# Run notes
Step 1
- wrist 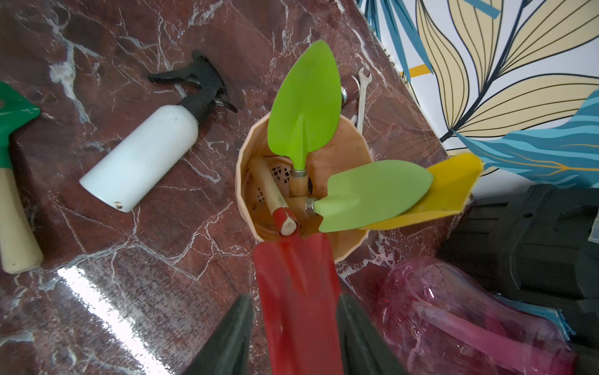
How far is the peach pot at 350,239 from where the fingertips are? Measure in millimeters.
112 mm
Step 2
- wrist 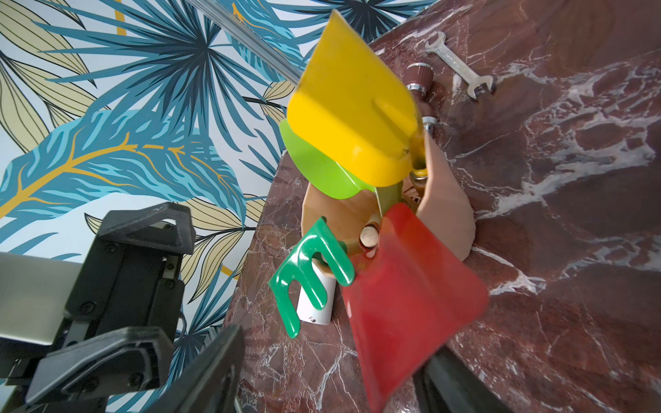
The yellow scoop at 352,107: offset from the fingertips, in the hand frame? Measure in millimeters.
right 13 mm, up 76 mm and forward 64 mm
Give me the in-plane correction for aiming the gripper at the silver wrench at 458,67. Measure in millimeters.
right 168 mm and up 100 mm
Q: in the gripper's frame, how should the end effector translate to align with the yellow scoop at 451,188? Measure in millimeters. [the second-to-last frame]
right 103 mm and up 23 mm
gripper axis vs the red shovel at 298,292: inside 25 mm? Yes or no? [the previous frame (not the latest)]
no
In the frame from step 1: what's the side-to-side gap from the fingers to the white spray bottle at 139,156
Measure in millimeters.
left 154 mm
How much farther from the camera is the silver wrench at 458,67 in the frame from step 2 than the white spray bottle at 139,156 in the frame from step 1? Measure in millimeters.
88 mm
